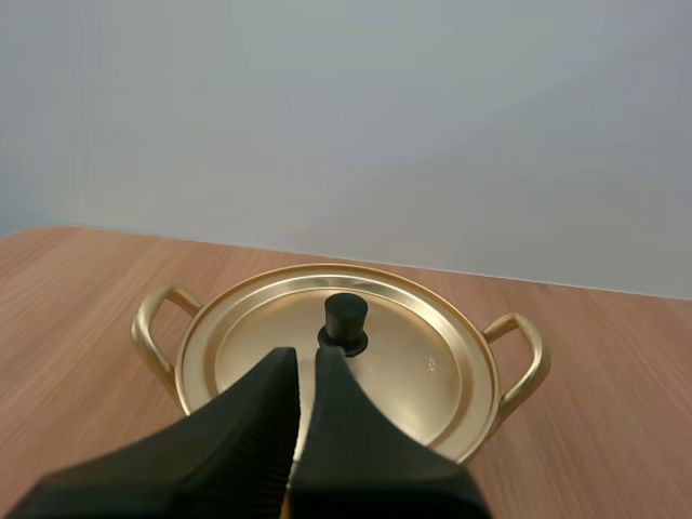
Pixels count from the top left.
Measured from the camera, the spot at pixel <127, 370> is 29 centimeters away.
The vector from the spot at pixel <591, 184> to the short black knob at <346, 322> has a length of 31 centimeters.
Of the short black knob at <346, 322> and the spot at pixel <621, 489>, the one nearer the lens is the short black knob at <346, 322>.
